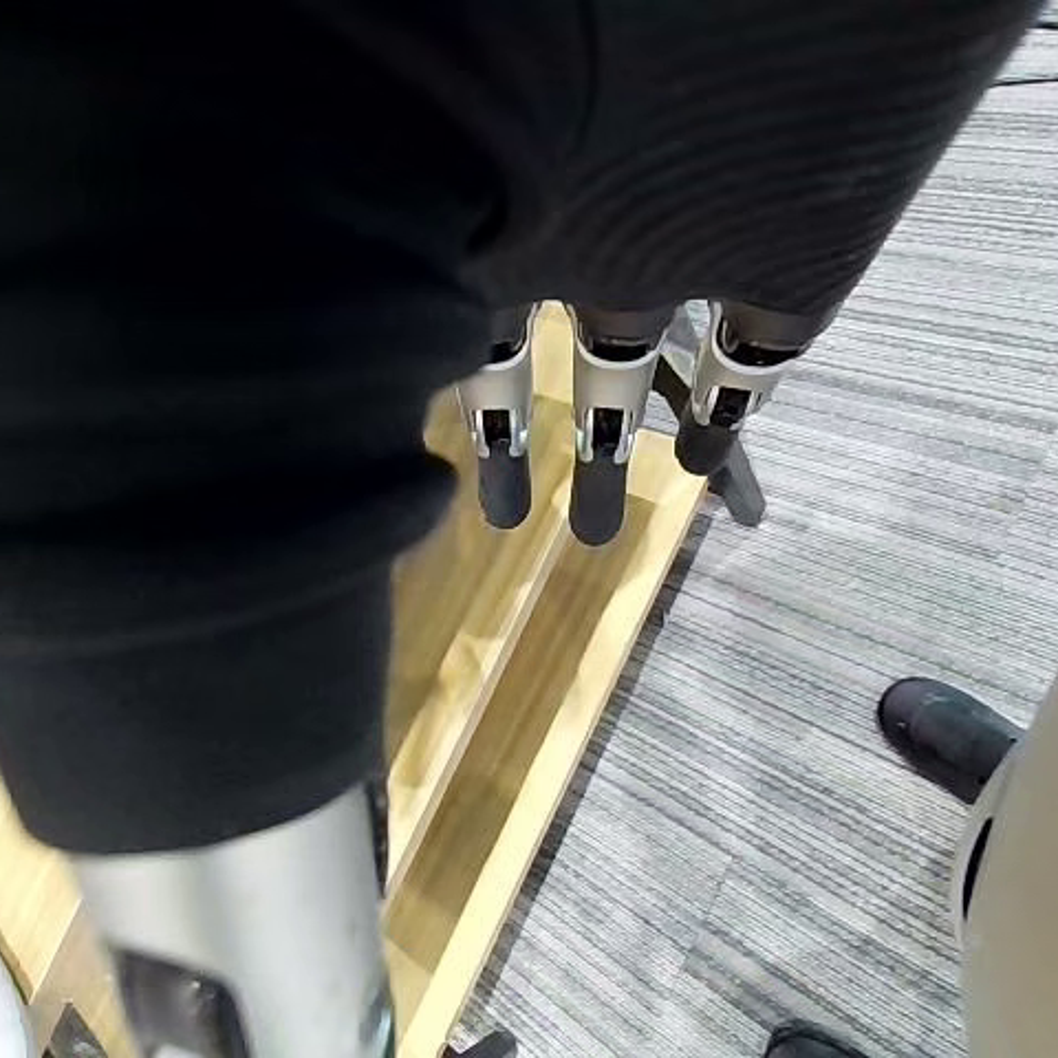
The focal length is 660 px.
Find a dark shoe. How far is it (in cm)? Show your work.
Location: (942, 728)
Opposite edges: (915, 768), (964, 695)
Apparent span = sqrt((964 - 915)**2 + (768 - 695)**2) = 88 px
Real span ~ 6.3 cm
Distance = focal length * real span / apparent span = 660 * 6.3 / 88 = 47.2 cm
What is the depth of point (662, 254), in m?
0.069
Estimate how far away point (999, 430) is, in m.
0.515
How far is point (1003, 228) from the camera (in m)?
0.550
